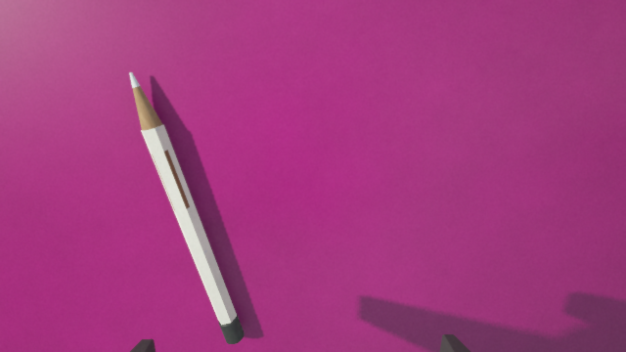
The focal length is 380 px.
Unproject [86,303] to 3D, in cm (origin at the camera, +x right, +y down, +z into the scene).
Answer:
(-11.5, 6.5, 19.1)

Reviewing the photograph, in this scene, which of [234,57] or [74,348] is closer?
[234,57]

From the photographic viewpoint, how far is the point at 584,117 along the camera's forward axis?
0.173 metres

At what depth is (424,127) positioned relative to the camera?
0.170 meters

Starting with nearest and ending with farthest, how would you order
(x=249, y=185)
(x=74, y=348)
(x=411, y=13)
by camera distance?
(x=411, y=13) → (x=249, y=185) → (x=74, y=348)

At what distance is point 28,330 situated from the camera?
194mm

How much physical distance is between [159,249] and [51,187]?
0.055 m

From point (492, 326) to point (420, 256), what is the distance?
0.218 ft

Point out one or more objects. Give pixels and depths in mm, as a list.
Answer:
- pencil [187,214]: 167 mm

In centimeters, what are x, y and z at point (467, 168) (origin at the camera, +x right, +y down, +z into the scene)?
(7.3, -0.3, 17.8)

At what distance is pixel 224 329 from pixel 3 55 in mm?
153

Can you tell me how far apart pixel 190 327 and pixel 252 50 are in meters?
0.145

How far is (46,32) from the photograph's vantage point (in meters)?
0.147

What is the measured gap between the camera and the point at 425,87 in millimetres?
164

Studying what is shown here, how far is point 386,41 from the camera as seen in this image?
0.156 m

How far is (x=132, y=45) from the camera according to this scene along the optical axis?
0.150 metres

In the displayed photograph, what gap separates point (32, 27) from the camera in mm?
146

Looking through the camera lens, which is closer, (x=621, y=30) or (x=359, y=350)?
(x=621, y=30)
